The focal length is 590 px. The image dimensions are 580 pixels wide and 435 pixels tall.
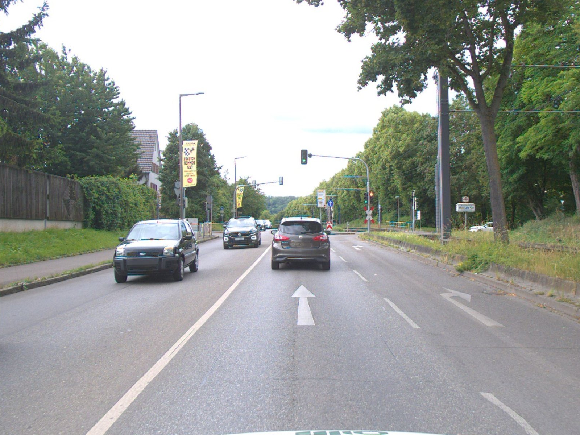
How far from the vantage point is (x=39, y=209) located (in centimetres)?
2633

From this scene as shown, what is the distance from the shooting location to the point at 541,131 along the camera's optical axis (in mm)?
36635

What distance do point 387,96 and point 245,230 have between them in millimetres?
13304

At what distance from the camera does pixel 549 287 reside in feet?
38.3

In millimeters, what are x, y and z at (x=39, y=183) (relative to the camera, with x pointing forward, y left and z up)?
(26347, 11086, 1454)

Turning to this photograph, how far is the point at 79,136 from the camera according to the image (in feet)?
127

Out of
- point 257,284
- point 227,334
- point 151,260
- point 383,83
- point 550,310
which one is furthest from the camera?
point 383,83

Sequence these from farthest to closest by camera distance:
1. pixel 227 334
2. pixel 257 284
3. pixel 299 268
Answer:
pixel 299 268, pixel 257 284, pixel 227 334

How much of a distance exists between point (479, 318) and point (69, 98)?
1374 inches

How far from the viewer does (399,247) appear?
2728 cm

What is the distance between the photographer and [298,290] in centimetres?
1224

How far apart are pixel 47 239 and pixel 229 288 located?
14.7 meters

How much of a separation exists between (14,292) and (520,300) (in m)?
8.58

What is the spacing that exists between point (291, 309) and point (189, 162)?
39368mm

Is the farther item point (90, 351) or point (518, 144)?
point (518, 144)

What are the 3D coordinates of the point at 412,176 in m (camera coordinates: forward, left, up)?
(72.25, -15.25, 4.81)

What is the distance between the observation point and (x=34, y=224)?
2614 centimetres

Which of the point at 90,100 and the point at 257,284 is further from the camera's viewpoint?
the point at 90,100

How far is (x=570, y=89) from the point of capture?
31424mm

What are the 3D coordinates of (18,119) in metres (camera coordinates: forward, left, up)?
(25.64, 11.70, 4.05)

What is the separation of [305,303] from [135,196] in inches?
1220

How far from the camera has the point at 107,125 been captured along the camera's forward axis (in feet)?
126

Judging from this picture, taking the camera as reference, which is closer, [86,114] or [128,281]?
[128,281]
